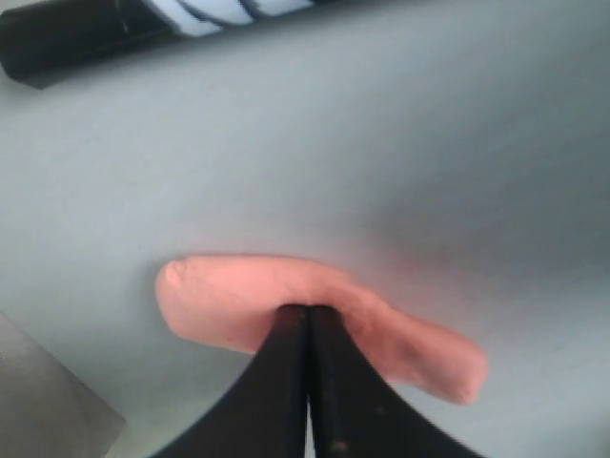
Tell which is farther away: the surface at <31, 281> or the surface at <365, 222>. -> the surface at <31, 281>
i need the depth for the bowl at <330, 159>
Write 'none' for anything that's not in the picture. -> none
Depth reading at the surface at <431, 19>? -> about 7.3cm
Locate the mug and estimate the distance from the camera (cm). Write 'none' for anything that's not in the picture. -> none
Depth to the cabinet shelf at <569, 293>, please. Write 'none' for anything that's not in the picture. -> none
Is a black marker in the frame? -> yes
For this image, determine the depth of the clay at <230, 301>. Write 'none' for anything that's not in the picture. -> about 10.3cm
